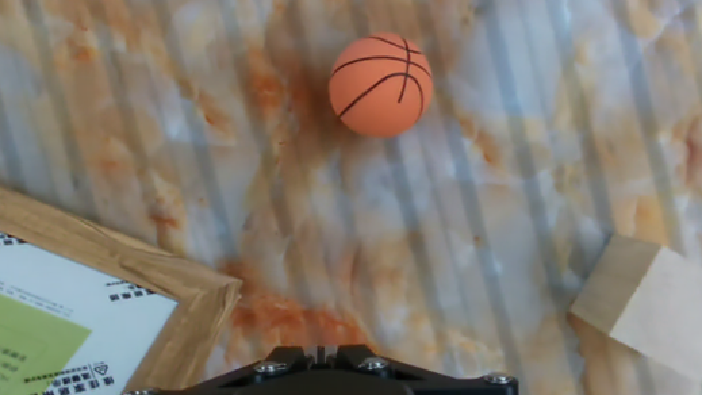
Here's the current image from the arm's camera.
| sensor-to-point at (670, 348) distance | 341 mm |
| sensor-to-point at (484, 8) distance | 387 mm |
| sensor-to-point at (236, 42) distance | 385 mm |
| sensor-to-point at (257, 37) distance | 385 mm |
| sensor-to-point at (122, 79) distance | 385 mm |
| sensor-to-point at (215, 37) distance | 385 mm |
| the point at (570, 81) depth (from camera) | 391 mm |
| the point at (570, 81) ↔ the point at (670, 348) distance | 166 mm |
